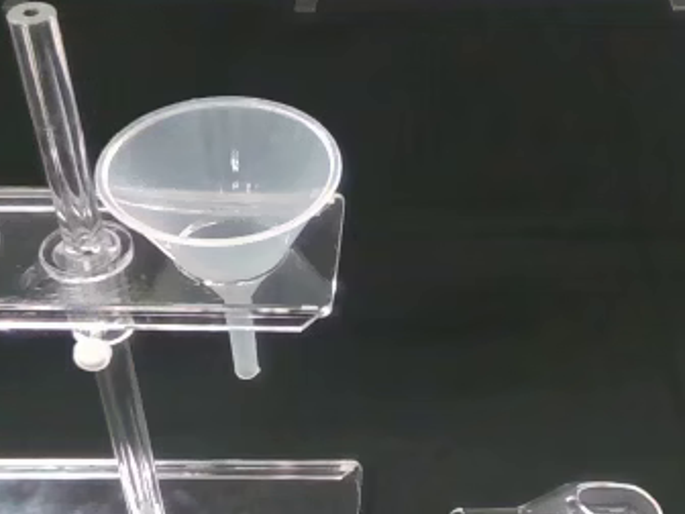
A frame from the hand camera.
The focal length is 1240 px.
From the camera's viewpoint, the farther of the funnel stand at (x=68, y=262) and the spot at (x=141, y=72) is the spot at (x=141, y=72).
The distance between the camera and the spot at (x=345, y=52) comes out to 38 inches.
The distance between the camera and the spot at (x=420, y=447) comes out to 26 inches.
